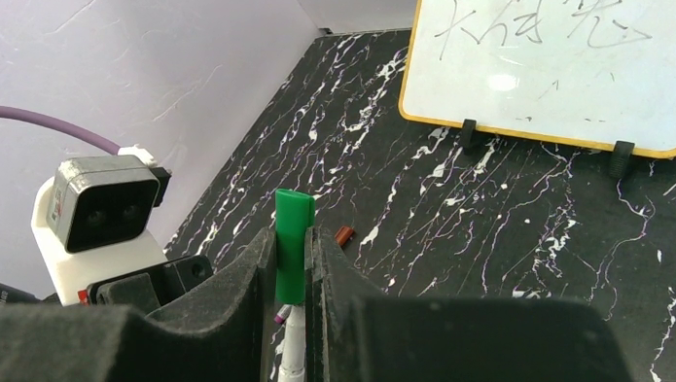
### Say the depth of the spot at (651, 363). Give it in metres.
Estimated at 0.305 metres.

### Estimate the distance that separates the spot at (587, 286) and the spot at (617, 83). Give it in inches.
The distance is about 7.0 inches.

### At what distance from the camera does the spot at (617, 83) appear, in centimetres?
It's roughly 37.6 centimetres from the lens.

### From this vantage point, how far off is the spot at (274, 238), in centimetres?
Estimated at 12.7 centimetres.

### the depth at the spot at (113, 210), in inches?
Roughly 7.8 inches.

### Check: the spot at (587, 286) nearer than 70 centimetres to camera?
Yes

